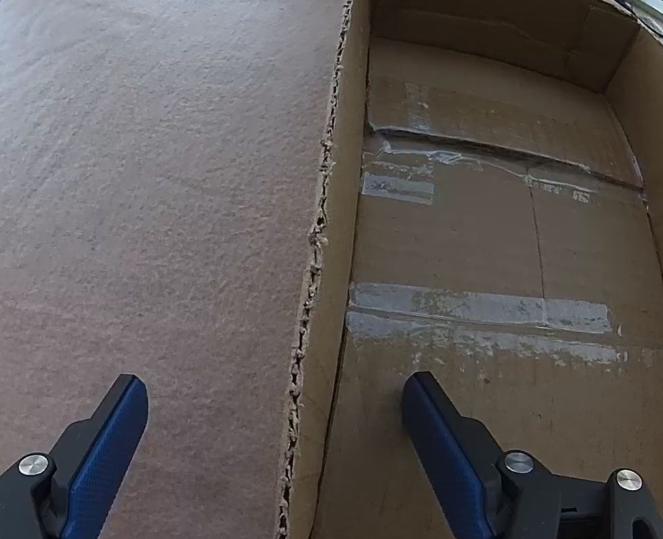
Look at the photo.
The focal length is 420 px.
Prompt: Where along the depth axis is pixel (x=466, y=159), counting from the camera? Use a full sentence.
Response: The camera's distance to pixel (x=466, y=159) comes out to 17 cm.

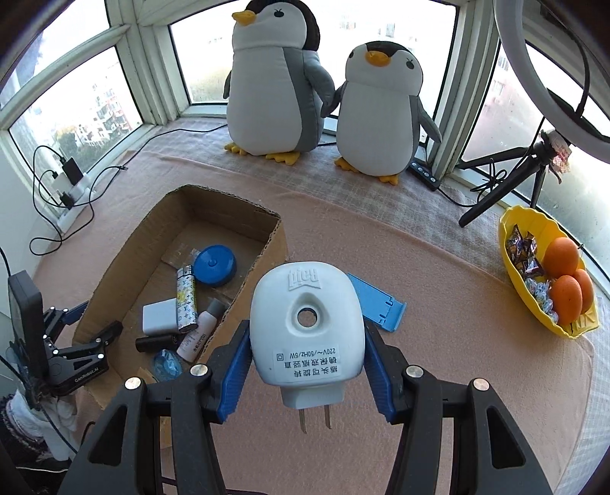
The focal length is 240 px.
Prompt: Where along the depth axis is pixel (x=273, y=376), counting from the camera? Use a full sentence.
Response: The camera's distance to pixel (x=273, y=376) comes out to 8 cm.

